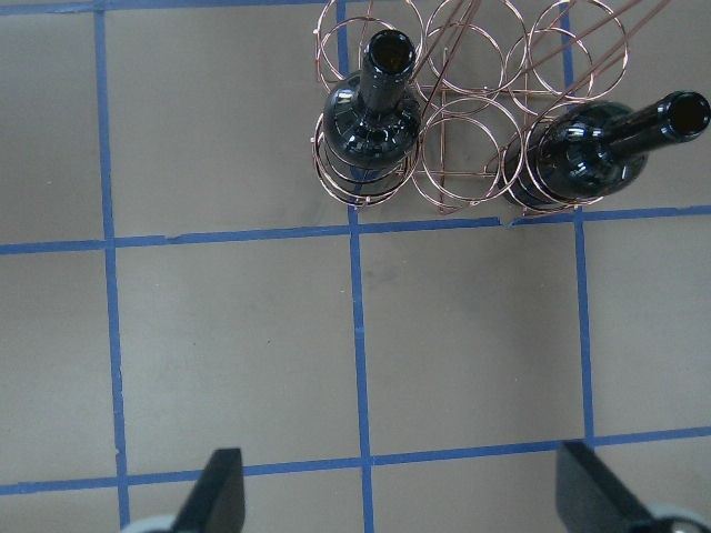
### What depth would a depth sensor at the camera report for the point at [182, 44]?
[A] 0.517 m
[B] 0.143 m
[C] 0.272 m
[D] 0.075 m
A

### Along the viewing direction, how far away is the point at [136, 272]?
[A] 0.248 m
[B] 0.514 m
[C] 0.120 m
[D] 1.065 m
B

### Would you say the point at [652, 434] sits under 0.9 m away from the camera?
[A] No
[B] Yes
B

